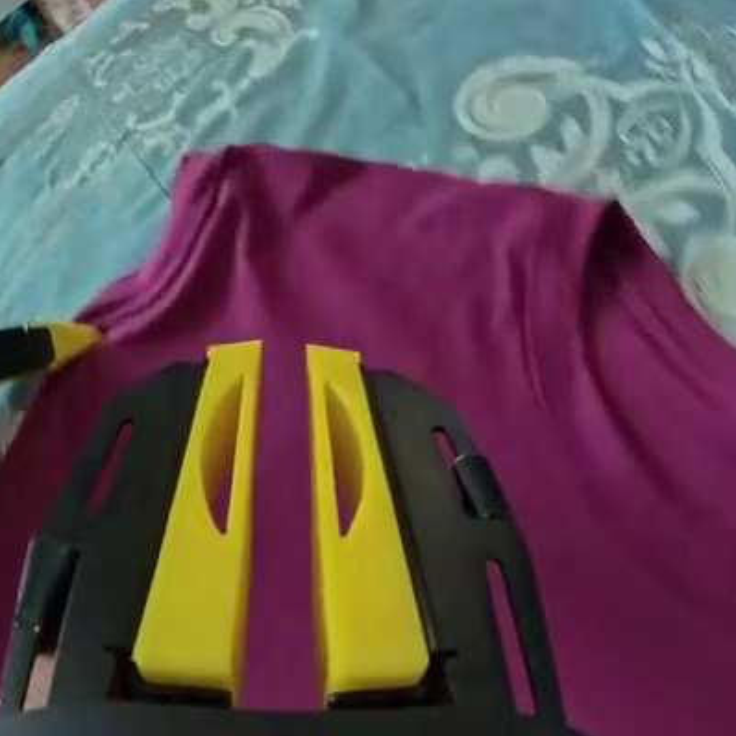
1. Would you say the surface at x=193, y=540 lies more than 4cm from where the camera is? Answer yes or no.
Yes.
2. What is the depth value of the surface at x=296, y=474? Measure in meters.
0.256m.
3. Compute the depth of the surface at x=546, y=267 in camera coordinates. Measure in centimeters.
26.4cm.
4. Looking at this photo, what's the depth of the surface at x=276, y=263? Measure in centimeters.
30.5cm.
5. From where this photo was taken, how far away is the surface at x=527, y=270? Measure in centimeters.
26.7cm.
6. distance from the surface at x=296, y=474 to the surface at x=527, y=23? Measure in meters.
0.378m.
